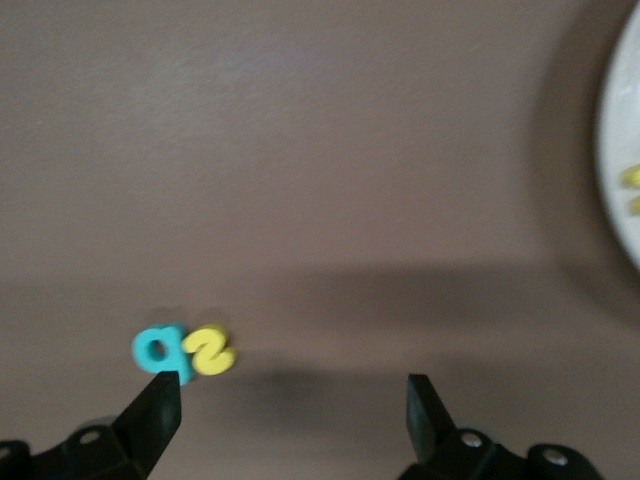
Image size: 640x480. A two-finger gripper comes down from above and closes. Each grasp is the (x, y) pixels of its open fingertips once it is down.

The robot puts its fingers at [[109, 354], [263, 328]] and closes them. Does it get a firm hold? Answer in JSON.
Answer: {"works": true}

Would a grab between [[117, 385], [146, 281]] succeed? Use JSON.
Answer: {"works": false, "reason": "slips"}

